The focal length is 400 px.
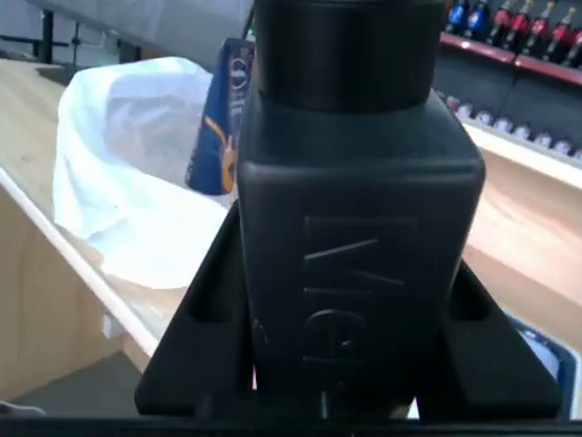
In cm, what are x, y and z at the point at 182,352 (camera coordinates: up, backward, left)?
(-2.4, -7.4, 2.0)

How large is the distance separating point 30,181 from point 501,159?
1.922 ft

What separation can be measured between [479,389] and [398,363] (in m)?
0.015

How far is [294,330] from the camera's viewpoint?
0.074 meters

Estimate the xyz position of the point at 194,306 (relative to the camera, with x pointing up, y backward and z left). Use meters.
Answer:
(-0.018, -0.084, 0.020)

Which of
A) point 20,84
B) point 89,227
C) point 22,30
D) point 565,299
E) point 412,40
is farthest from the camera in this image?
point 22,30

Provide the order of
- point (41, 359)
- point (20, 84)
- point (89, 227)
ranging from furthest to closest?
1. point (41, 359)
2. point (20, 84)
3. point (89, 227)

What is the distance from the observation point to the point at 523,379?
0.070 meters

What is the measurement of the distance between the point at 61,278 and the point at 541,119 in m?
1.409

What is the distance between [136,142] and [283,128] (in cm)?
45.0

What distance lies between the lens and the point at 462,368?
0.236 ft

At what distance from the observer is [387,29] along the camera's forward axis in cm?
5.8

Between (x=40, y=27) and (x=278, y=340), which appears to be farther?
(x=40, y=27)

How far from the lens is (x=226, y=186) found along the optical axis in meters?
0.465

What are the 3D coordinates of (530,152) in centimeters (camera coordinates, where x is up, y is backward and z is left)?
(7.6, -46.4, -27.7)

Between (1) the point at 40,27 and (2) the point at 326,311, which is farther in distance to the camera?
(1) the point at 40,27

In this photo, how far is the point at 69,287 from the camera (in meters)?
1.089

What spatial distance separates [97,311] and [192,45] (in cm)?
83.7

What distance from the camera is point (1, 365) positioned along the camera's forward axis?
105.8 cm

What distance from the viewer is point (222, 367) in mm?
72

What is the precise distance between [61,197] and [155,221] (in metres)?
0.080

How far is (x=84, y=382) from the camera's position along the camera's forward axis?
1.230 meters

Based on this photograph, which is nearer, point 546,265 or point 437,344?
point 437,344
